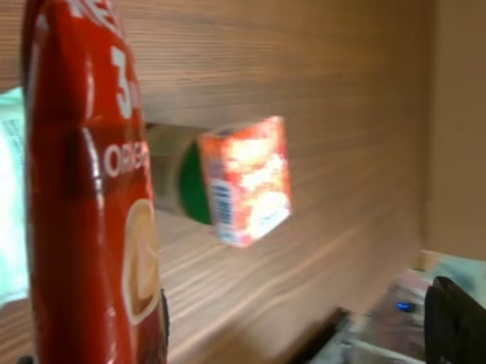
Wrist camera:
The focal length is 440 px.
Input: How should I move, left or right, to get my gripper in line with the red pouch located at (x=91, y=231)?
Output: left
